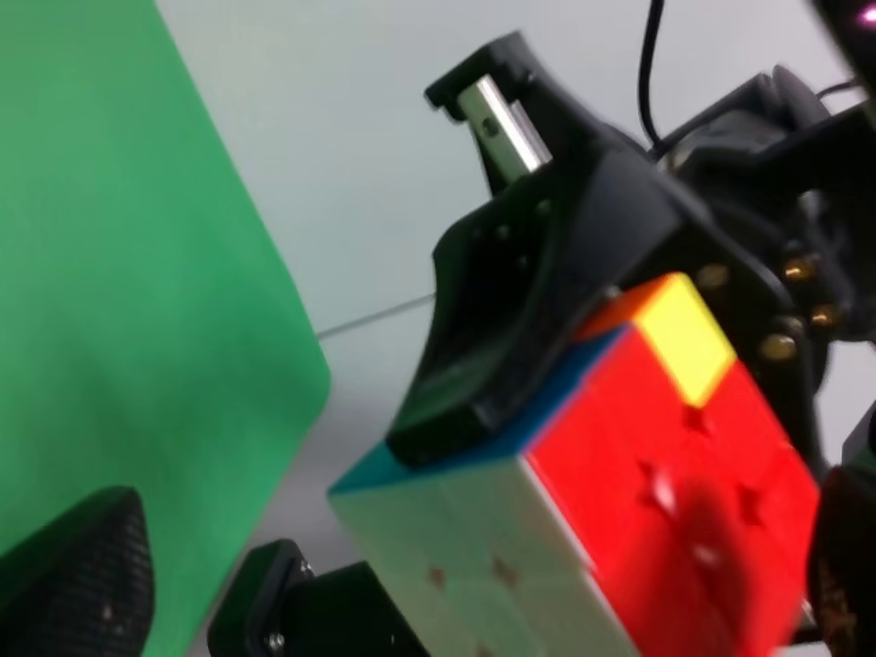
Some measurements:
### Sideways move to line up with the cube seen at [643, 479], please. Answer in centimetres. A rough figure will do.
Right: 3 cm.

